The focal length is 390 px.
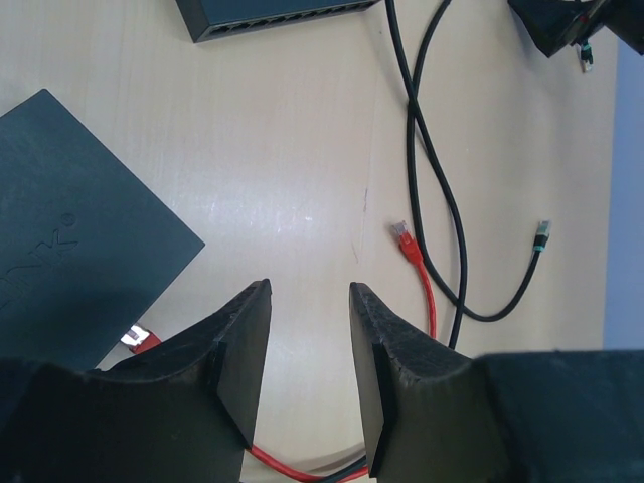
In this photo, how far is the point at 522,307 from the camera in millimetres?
484

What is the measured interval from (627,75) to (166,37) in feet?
2.68

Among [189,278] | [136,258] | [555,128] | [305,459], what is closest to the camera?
[136,258]

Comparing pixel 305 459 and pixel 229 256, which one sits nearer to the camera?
pixel 229 256

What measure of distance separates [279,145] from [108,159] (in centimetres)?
11.4

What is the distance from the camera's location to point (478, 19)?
1.364ft

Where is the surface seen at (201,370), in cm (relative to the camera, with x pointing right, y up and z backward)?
(-2.3, -2.3, -7.3)

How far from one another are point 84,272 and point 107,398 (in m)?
0.16

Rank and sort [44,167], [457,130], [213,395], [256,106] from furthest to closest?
1. [457,130]
2. [256,106]
3. [44,167]
4. [213,395]

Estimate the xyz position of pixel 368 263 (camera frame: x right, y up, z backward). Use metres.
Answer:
(0.036, -0.013, -0.320)

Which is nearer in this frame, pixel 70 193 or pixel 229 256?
pixel 70 193

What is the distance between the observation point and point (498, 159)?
0.44 m

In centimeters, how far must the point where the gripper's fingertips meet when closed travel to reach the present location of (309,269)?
13.4

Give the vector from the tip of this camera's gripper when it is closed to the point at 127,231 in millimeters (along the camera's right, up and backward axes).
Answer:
(-89, 23, -38)

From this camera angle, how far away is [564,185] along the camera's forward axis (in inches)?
21.92

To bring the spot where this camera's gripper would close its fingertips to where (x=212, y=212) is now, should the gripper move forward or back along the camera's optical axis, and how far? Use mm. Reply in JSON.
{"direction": "forward", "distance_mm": 89}

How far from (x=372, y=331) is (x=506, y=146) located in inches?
17.15

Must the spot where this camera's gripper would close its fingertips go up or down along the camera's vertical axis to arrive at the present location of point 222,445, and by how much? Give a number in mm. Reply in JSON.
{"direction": "down", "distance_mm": 26}

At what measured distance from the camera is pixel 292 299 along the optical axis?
0.901 ft

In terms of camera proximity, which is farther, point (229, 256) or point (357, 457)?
point (357, 457)

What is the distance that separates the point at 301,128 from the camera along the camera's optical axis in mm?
277

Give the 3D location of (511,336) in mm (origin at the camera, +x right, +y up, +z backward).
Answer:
(223, -107, -468)

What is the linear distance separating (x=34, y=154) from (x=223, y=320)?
127 mm

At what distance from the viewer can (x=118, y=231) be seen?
0.606ft

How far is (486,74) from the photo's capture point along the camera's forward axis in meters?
0.43

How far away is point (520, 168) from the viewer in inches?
18.78

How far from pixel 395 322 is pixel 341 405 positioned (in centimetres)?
22.8
